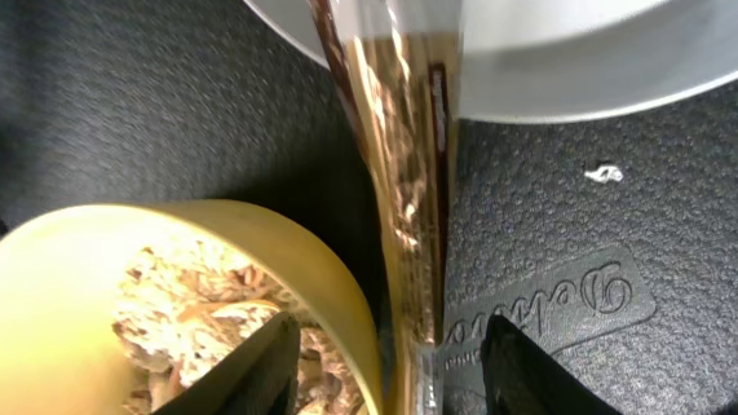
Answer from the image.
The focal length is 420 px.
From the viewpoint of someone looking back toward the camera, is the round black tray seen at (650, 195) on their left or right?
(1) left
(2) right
1
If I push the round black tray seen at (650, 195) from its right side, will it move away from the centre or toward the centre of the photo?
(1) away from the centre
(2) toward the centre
2
